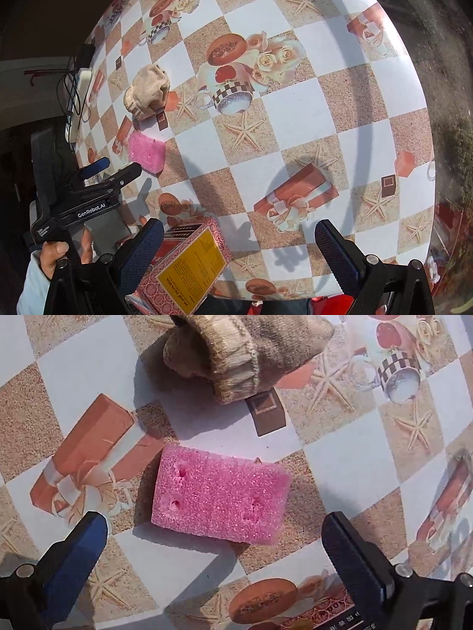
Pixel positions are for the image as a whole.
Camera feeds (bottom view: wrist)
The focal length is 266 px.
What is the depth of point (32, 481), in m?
0.147
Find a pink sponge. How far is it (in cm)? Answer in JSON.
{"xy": [221, 493], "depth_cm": 13.2}
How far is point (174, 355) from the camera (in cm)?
12.0
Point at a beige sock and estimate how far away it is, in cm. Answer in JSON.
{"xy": [242, 340], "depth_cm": 10.7}
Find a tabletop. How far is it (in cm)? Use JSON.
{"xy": [372, 456], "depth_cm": 16.0}
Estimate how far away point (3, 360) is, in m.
0.138
